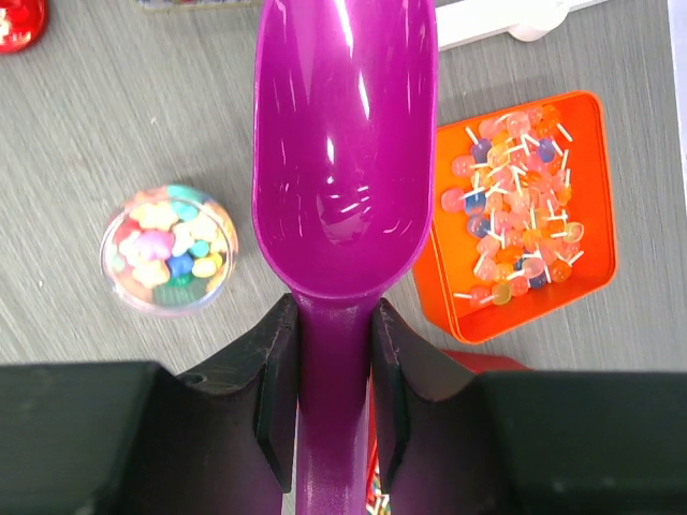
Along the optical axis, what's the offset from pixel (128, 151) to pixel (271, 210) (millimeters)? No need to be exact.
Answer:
-167
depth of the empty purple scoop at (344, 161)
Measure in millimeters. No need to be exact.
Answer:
156
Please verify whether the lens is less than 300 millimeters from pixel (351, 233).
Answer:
yep
